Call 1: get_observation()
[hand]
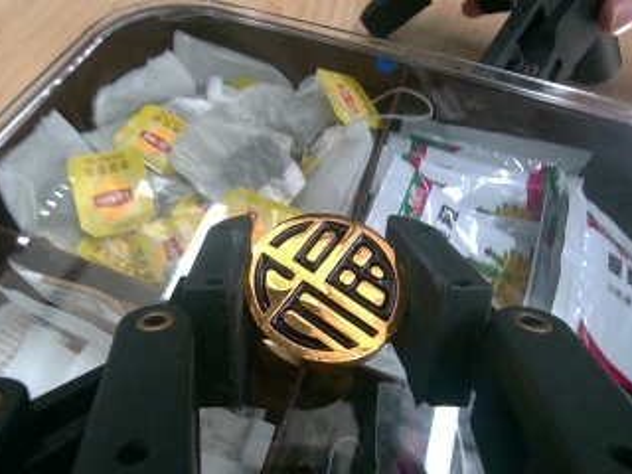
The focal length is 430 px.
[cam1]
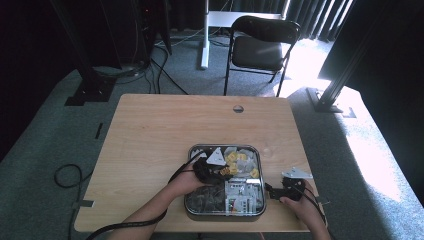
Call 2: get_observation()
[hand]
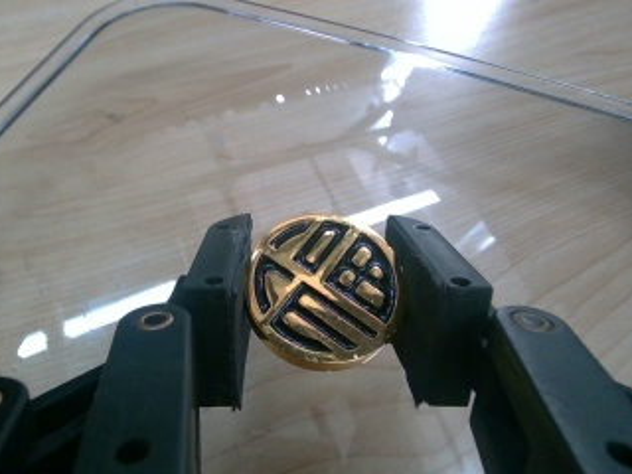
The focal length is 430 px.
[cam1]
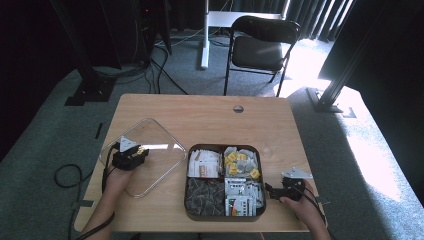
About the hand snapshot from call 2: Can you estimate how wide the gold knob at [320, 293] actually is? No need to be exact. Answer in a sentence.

The physical width of the gold knob at [320, 293] comes out to 32 mm.

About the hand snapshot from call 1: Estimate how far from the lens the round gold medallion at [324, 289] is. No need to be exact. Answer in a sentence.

From the look of it, the round gold medallion at [324, 289] is 91 mm from the camera.

